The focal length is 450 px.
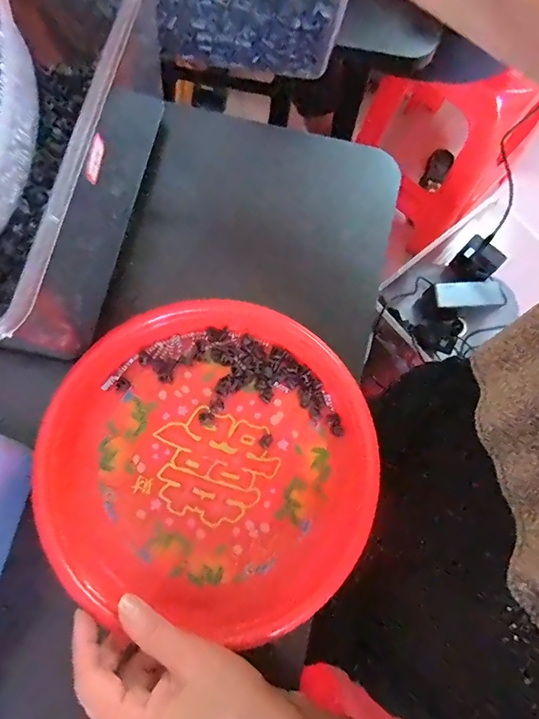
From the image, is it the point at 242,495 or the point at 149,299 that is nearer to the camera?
the point at 242,495

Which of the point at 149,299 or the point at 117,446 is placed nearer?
the point at 117,446

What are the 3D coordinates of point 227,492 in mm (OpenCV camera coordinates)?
(-32, 100, 336)

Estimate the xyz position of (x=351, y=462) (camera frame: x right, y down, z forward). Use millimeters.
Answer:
(62, 78, 335)

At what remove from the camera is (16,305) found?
0.23 m

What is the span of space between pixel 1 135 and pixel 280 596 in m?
0.36

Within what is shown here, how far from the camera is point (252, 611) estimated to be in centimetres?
30.7

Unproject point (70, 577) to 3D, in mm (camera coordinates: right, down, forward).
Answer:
(-135, 148, 303)

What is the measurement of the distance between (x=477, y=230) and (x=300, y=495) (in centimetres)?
66.3

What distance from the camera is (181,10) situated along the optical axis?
15.75 inches

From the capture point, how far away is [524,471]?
252 millimetres

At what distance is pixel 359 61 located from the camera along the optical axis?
0.51 m

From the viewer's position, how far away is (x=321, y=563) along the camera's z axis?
31.7 cm

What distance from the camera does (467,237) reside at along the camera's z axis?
807mm

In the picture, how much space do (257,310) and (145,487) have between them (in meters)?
0.16

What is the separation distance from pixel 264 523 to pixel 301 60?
0.41 m

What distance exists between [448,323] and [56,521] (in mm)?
748

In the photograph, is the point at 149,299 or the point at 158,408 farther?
the point at 149,299

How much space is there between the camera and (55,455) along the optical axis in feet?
1.10

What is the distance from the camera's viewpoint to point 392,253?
1186 millimetres

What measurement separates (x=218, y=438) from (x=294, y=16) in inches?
14.09
